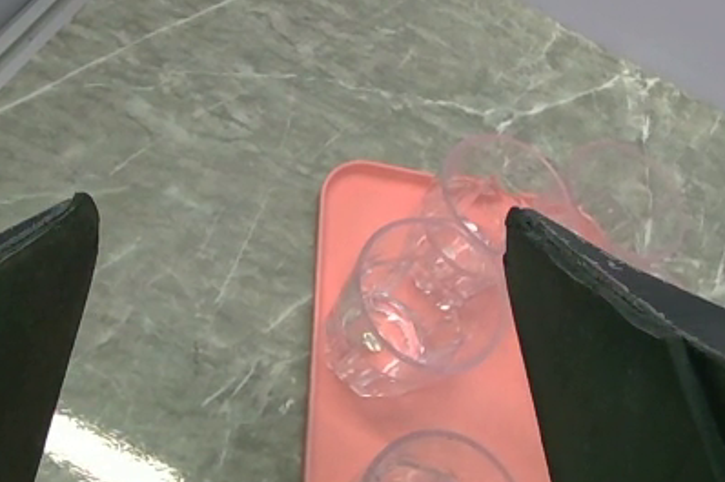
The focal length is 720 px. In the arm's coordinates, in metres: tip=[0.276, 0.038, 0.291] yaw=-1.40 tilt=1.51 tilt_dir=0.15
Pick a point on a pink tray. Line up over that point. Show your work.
Pink tray: at (485, 404)
Spot straight below the gripper: (150, 473)
Offset right in the image: about 0.195 m
Offset up in the image: about 0.051 m
Image right, in the arm's axes = (cos(yaw), sin(yaw)) = (cos(-1.40), sin(-1.40)) = (0.170, -0.985)
Image up, in the arm's axes = (-sin(yaw), cos(yaw)) = (0.985, 0.170)
Move = offset right * image right + offset up * image up = 0.195 * (0.170, -0.985) + 0.051 * (0.985, 0.170) = (0.083, -0.183) m
Target = tip + move = (0.276, 0.038) + (0.083, -0.183) = (0.359, -0.145) m
Length of the move = sqrt(0.083^2 + (-0.183)^2) = 0.201 m
Lined up before moving (within 0.02 m)? 0.201 >= 0.02, so no
